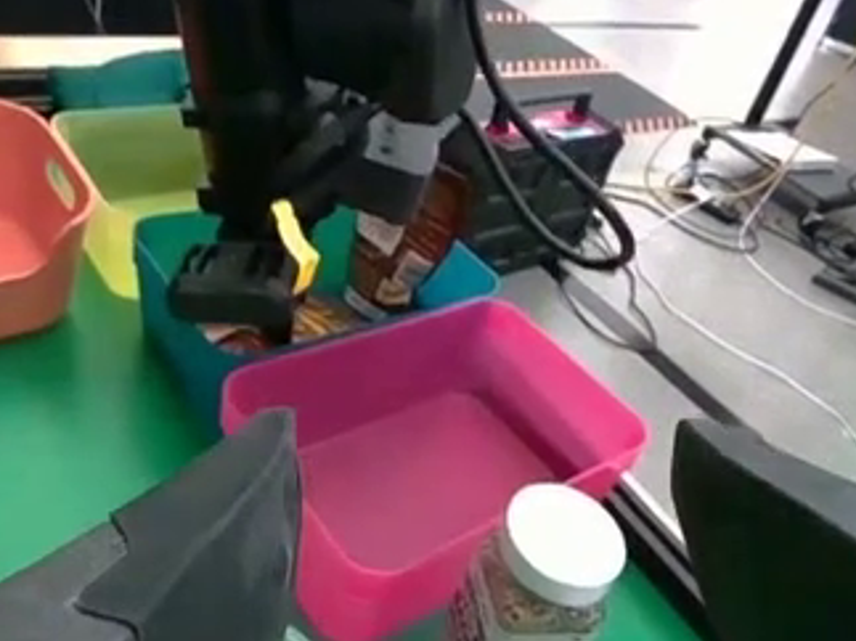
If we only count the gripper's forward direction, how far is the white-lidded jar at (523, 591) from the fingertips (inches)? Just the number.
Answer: 6
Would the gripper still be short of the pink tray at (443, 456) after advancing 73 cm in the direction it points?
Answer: No
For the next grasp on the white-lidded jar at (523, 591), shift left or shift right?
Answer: right
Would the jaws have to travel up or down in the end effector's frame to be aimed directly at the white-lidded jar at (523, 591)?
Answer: down
